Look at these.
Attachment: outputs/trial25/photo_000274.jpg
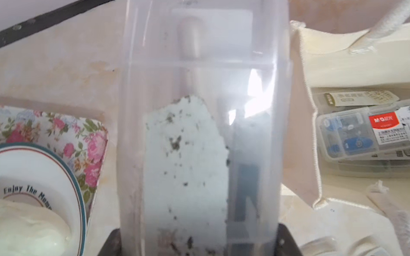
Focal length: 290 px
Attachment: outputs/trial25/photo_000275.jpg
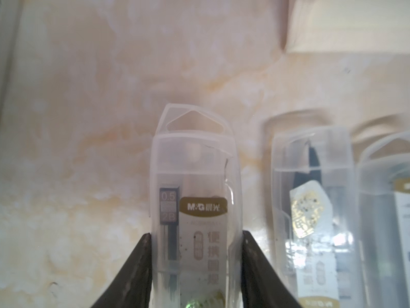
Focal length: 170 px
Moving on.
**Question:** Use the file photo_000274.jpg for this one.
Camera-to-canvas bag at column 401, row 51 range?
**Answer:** about 23.9 centimeters

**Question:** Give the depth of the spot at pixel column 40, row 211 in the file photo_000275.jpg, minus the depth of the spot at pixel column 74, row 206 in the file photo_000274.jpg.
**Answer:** -17.6 centimeters

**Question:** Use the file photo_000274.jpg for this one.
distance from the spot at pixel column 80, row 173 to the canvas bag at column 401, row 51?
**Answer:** about 34.6 centimeters

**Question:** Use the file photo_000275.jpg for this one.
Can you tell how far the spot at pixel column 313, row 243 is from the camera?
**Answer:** about 10.8 centimeters

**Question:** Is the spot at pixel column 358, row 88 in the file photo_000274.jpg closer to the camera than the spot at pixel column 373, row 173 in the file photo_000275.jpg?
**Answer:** no

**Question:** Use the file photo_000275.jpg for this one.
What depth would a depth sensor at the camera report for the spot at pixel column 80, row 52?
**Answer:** about 13.1 centimeters

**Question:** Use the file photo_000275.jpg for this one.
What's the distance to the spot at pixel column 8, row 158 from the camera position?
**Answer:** about 14.6 centimeters

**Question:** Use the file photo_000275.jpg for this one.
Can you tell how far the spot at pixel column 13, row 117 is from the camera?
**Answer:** about 14.2 centimeters

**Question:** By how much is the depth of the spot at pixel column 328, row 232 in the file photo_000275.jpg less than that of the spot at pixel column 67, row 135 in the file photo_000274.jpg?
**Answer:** 25.4 centimeters

